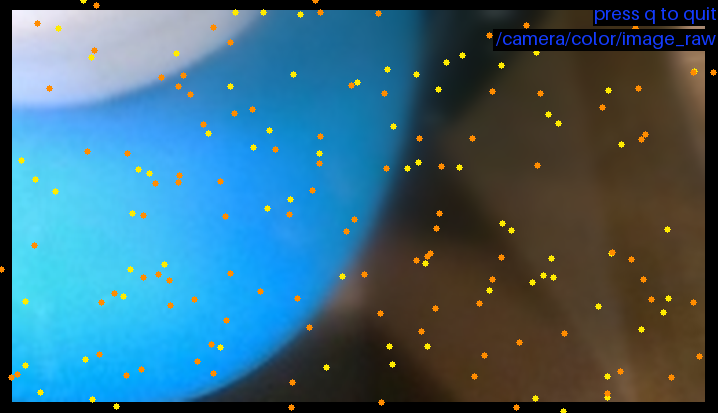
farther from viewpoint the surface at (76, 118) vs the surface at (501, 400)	The surface at (501, 400)
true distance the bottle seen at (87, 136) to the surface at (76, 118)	0.002 metres
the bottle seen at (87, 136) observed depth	0.071 metres
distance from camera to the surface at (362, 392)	0.226 metres
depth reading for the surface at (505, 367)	0.141 metres
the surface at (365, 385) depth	0.226 metres
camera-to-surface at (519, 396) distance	0.137 metres
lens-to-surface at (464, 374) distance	0.158 metres
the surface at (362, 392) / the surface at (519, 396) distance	0.094 metres
